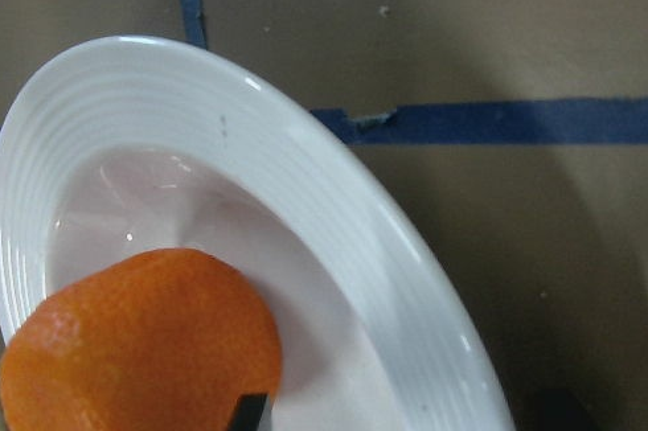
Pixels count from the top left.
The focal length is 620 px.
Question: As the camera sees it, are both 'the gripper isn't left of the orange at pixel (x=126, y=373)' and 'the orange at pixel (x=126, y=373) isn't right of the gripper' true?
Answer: yes

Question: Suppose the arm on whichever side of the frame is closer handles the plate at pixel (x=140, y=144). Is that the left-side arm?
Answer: yes

